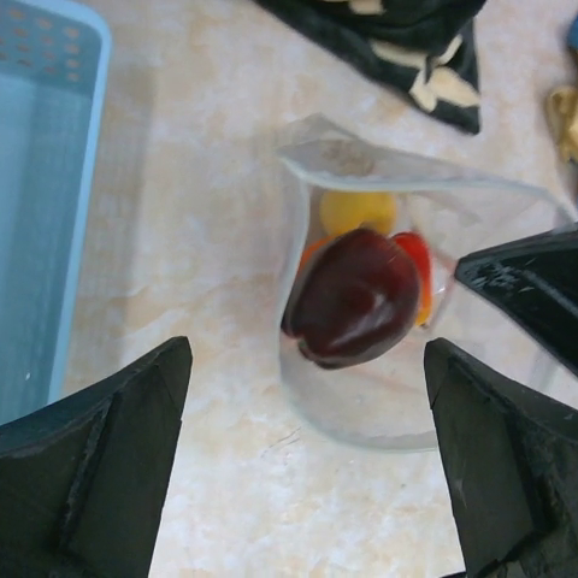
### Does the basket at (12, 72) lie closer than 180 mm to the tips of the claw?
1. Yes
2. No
2

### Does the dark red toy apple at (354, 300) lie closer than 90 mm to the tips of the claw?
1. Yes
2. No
2

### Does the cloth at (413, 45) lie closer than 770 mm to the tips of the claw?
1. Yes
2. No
1

